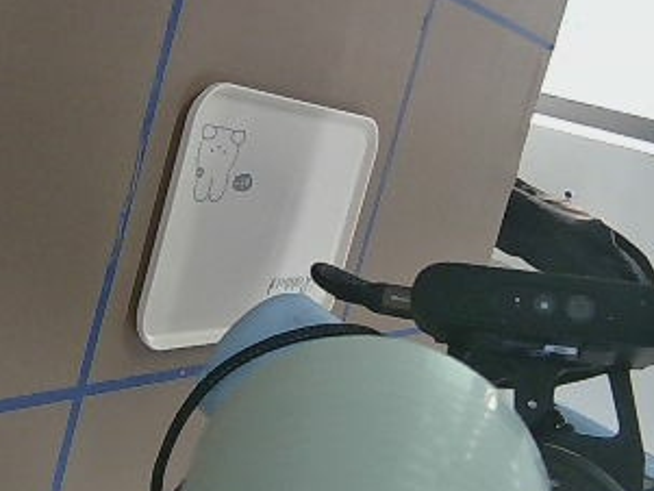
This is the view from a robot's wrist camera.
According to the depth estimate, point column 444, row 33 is one hundred eleven centimetres from the camera.
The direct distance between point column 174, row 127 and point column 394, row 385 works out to fifty-nine centimetres.
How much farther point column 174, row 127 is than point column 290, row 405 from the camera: fifty-six centimetres.
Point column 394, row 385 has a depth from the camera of twenty-one centimetres.
